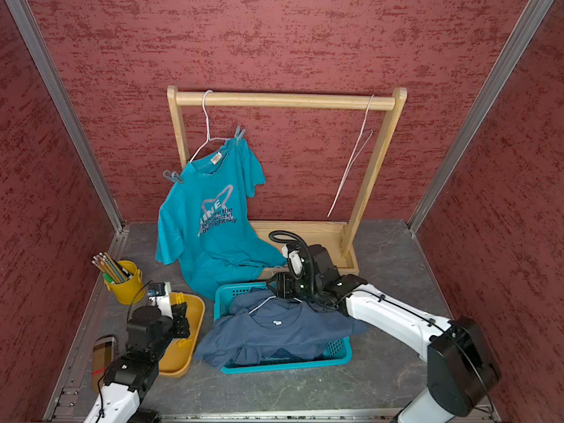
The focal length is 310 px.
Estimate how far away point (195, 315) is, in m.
0.921
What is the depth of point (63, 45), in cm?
78.7
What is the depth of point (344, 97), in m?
0.706
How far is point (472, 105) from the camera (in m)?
0.897
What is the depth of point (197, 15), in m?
0.727
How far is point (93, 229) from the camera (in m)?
1.085
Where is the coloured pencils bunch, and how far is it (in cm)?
(114, 271), 92.6 cm
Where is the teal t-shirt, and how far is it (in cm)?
(207, 224), 99.3 cm
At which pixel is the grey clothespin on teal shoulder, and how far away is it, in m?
(174, 176), 0.709 m
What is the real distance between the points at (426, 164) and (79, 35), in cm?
108.9
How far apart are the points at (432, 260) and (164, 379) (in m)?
1.019
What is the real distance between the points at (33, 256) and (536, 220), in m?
1.241
